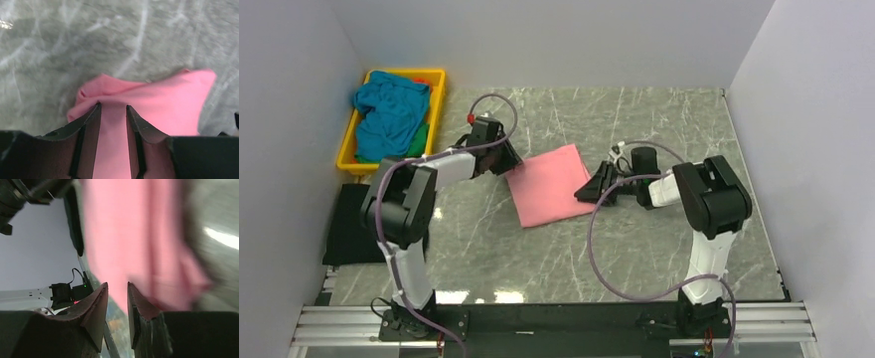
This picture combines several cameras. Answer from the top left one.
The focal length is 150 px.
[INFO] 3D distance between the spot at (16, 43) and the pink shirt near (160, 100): 0.16 m.
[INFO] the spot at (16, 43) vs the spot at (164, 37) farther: The spot at (164, 37).
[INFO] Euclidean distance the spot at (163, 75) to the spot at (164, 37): 0.05 m.
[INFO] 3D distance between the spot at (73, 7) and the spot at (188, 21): 0.16 m.
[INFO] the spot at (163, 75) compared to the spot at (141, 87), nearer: The spot at (141, 87).
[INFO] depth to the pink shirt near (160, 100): 0.19 m.
